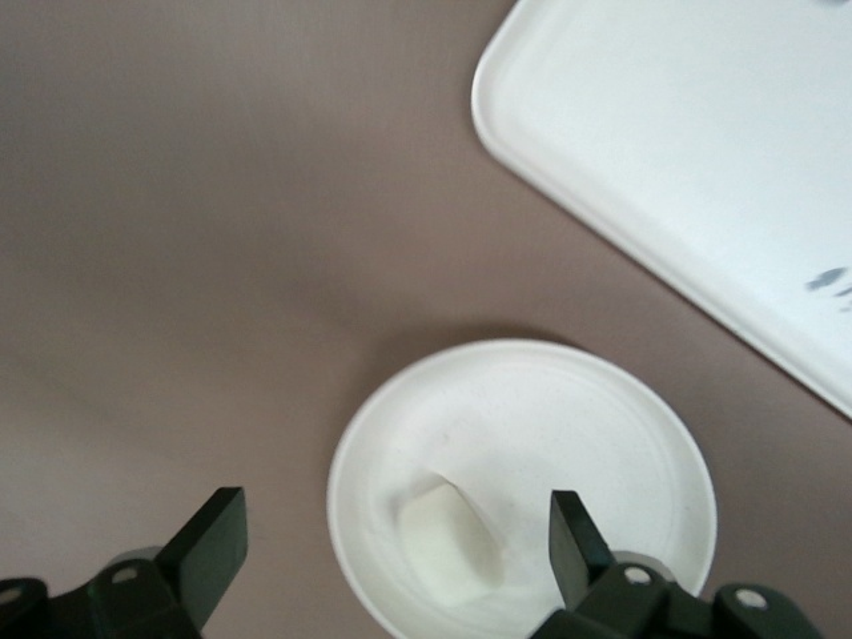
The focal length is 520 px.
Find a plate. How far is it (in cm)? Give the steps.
Location: (513, 420)
Edge pixels: (331, 532), (692, 440)
Size in the image = sqrt((692 - 331)^2 + (532 - 440)^2) = 373 px
Actual size: about 19.2 cm
Depth = focal length * actual size / size in the image = 520 * 19.2 / 373 = 26.8 cm
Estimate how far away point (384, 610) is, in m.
0.293
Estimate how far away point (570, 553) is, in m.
0.126
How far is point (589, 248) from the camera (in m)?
0.253
